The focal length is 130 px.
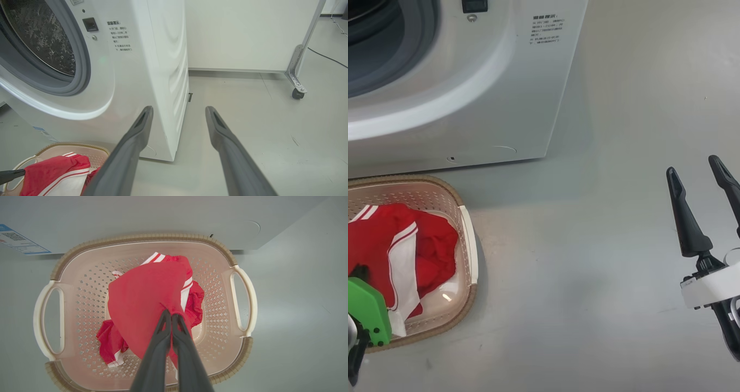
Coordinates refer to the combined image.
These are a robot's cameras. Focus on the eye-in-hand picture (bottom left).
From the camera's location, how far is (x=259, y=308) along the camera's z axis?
1.380 feet

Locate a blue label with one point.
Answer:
[16, 241]

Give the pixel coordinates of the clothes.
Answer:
[143,299]

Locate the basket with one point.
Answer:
[141,238]
